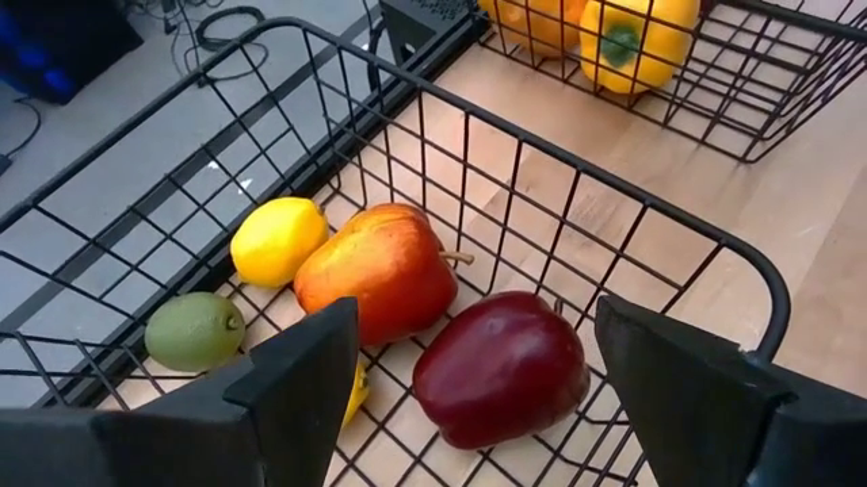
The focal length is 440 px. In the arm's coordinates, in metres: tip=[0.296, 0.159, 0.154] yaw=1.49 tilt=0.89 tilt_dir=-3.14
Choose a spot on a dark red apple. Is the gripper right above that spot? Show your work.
Dark red apple: pixel (501, 374)
Where the gripper would land: (483, 405)
Gap right in the image ≈ 0.009 m
Gap up in the image ≈ 0.012 m
Image right, in the arm's axes = (cos(yaw), sin(yaw)) = (cos(1.49), sin(1.49)) = (0.081, 0.997)
Image up, in the arm's axes = (-sin(yaw), cos(yaw)) = (-0.997, 0.081)
Move = gap right * image right + gap up * image up = 0.009 * (0.081, 0.997) + 0.012 * (-0.997, 0.081) = (-0.011, 0.010) m
New position = tip + move = (0.296, 0.159) + (-0.011, 0.010) = (0.285, 0.169) m
Distance to move = sqrt((-0.011)^2 + 0.010^2) = 0.015 m
Lined up (within 0.02 m)? 0.015 < 0.02, so yes
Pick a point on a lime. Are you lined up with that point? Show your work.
Lime: pixel (194, 332)
Where the gripper would land: (483, 405)
Gap right in the image ≈ -0.163 m
Gap up in the image ≈ 0.047 m
Image right, in the arm's axes = (cos(yaw), sin(yaw)) = (cos(1.49), sin(1.49)) = (0.081, 0.997)
Image up, in the arm's axes = (-sin(yaw), cos(yaw)) = (-0.997, 0.081)
Move = gap right * image right + gap up * image up = -0.163 * (0.081, 0.997) + 0.047 * (-0.997, 0.081) = (-0.060, -0.159) m
New position = tip + move = (0.296, 0.159) + (-0.060, -0.159) = (0.236, 0.000) m
Distance to move = sqrt((-0.060)^2 + (-0.159)^2) = 0.170 m
Lined up (within 0.02 m)? 0.170 >= 0.02, so no
